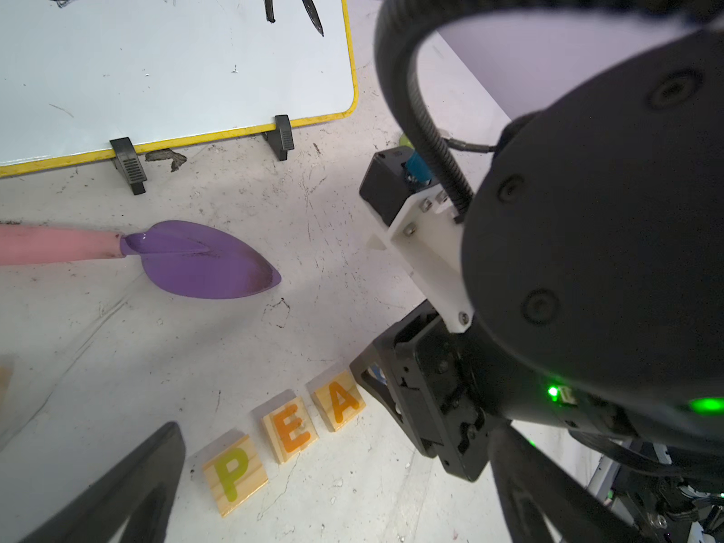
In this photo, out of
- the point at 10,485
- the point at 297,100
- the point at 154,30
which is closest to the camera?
the point at 10,485

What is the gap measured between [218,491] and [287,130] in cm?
27.8

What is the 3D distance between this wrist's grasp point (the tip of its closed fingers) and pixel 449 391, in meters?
0.07

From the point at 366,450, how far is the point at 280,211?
0.21 metres

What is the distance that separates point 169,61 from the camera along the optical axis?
231 mm

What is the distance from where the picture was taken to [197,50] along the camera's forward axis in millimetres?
242

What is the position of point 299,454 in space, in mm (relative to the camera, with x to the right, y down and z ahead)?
(-45, 120, 213)

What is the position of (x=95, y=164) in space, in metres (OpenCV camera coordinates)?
(-0.219, -0.082, 0.234)

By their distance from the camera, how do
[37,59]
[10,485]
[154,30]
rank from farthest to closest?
[154,30], [37,59], [10,485]

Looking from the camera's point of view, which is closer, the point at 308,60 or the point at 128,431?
the point at 128,431

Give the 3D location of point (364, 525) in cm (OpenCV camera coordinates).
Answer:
(0.1, 16.3, 21.2)

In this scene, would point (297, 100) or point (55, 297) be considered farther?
point (297, 100)

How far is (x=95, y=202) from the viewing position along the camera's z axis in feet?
0.73

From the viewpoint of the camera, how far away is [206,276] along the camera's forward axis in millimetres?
210

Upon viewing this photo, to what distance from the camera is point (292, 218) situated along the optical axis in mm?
292

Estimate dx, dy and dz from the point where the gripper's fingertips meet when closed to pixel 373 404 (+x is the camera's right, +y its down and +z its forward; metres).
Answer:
(0.015, 0.051, 0.154)

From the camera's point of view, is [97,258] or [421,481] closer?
[97,258]

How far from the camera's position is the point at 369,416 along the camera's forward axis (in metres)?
0.24

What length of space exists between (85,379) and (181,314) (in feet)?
0.21

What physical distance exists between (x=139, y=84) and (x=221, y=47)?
75mm

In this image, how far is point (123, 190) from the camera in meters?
0.24

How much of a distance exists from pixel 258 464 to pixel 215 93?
0.900 ft

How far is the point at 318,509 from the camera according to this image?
0.669 feet

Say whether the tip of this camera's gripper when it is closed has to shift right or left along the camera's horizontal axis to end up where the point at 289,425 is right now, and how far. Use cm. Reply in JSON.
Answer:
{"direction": "left", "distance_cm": 4.3}

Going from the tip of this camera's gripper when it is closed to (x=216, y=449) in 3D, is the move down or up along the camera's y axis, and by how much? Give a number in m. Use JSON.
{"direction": "down", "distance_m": 0.059}

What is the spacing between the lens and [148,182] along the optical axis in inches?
9.70

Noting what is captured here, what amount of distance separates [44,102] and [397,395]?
0.954 feet
